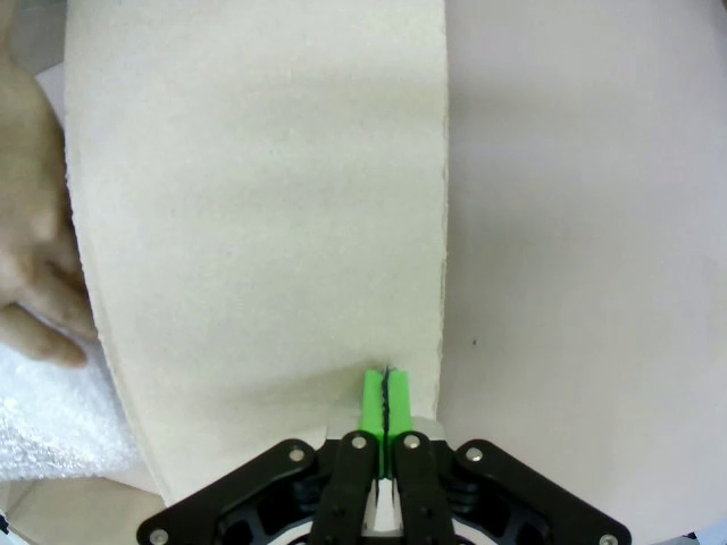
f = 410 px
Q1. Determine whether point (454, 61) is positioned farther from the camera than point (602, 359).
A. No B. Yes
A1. A

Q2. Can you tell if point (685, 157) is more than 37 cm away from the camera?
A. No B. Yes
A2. A

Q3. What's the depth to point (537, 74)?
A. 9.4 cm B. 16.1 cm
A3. B

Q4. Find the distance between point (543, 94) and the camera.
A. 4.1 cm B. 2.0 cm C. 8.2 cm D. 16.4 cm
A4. D

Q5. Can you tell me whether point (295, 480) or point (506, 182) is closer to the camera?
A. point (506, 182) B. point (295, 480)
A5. B

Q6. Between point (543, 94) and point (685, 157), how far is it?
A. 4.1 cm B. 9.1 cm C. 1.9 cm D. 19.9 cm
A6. B

